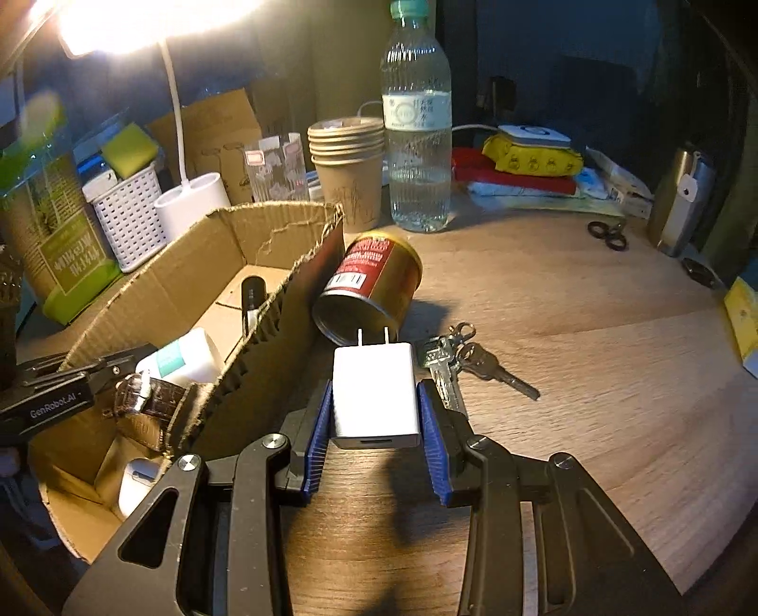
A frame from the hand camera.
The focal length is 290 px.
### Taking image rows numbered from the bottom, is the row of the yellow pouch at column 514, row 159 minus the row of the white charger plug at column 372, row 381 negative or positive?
Positive

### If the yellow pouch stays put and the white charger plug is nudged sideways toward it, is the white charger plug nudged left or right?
Right

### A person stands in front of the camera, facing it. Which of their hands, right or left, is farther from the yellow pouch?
Right

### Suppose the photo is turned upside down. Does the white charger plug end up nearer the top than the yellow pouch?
Yes

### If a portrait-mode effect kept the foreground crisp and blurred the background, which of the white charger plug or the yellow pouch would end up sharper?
The white charger plug

